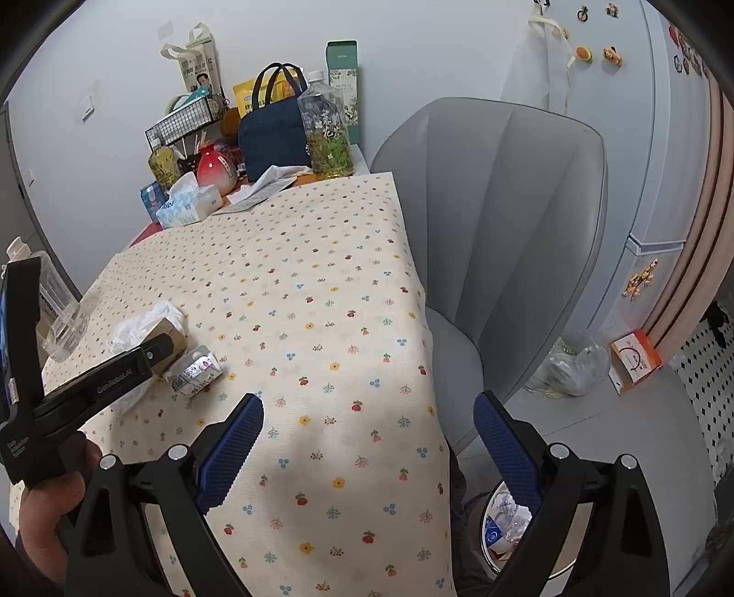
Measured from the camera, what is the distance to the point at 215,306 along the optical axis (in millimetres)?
280

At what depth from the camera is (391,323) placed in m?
0.231

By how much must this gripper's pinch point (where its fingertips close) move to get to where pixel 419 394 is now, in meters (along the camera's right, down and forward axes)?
(0.035, 0.018, 0.058)

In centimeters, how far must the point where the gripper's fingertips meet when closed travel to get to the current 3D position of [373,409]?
5.7

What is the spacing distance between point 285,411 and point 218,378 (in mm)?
76

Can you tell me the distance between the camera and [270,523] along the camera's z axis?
130 millimetres

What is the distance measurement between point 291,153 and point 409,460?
61.4 centimetres

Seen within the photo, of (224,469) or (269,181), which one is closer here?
(224,469)

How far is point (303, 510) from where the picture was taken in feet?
0.447

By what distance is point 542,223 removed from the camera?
1.070 feet

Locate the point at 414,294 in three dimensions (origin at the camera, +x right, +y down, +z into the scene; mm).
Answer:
(46, -19, 268)

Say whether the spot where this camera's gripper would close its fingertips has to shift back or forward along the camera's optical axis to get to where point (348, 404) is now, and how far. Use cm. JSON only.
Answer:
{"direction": "forward", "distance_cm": 5.6}

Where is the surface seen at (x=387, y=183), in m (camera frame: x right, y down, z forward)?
(0.036, -0.227, 0.451)

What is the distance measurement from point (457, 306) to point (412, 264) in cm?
30.6

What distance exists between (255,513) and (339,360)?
0.422 feet

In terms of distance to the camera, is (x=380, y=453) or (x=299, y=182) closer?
(x=380, y=453)

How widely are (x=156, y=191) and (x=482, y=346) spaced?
0.870 m

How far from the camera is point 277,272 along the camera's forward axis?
30.5 cm

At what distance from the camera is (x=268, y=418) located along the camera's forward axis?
0.184 metres

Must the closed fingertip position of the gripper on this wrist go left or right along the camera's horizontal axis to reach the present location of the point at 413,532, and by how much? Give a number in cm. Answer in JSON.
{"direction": "right", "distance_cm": 2.5}

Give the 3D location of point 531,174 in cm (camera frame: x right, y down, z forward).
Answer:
(24.7, -21.0, 33.0)

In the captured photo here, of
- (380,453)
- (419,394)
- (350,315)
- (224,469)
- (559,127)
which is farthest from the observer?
(559,127)

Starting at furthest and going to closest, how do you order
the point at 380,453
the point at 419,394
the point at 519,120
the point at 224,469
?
the point at 519,120, the point at 419,394, the point at 380,453, the point at 224,469

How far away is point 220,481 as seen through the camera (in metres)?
0.068

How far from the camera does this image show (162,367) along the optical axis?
0.201 m

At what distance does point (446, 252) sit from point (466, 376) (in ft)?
0.814

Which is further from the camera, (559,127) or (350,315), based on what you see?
(559,127)
